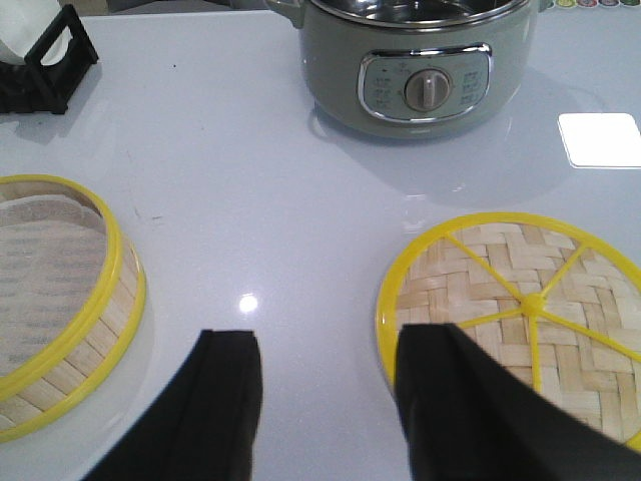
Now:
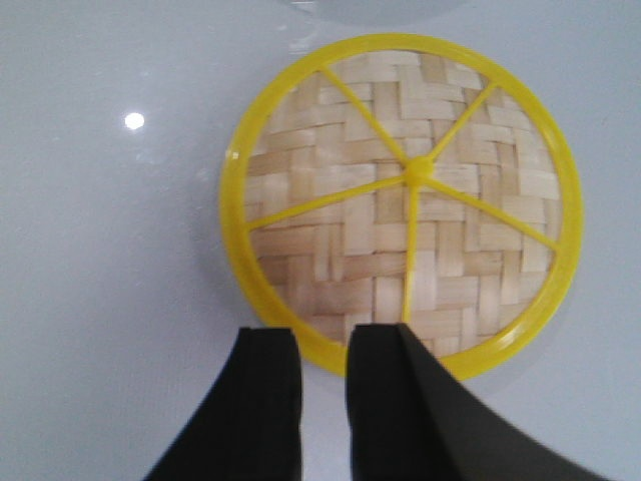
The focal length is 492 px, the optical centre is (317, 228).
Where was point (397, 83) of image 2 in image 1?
[505, 245]
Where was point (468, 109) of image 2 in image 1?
[566, 263]
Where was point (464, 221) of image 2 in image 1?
[577, 346]
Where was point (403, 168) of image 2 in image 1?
[519, 303]
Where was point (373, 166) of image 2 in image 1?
[495, 301]
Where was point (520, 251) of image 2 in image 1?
[631, 373]
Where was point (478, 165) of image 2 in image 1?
[582, 303]
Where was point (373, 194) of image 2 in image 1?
[498, 322]
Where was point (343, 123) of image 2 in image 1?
[466, 272]
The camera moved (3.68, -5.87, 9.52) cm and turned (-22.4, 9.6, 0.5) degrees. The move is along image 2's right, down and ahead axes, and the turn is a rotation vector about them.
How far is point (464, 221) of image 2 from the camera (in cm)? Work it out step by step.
Match in image 1: (577, 346)
Lens distortion: small
Corrected for the turn = (577, 346) rotated by (22.4, -9.6, -0.5) degrees = (476, 147)
Shift in y = 147 - 221 = -74 px
Pixels from centre = 147 - 228 = -81 px
Depth = (focal length · move down - pixels from centre · move ahead) / shift = (492 · (-5.87) - (-81) · 9.52) / (-74) = (-2888.04 - (-771.12)) / (-74) = -2116.92 / (-74) = 28.6 cm
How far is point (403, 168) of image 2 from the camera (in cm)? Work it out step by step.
Match in image 1: (519, 303)
Lens distortion: small
Corrected for the turn = (519, 303) rotated by (22.4, -9.6, -0.5) degrees = (430, 107)
Shift in y = 107 - 168 = -61 px
Pixels from centre = 107 - 228 = -121 px
Depth = (focal length · move down - pixels from centre · move ahead) / shift = (492 · (-5.87) - (-121) · 9.52) / (-61) = (-2888.04 - (-1151.92)) / (-61) = -1736.12 / (-61) = 28.5 cm
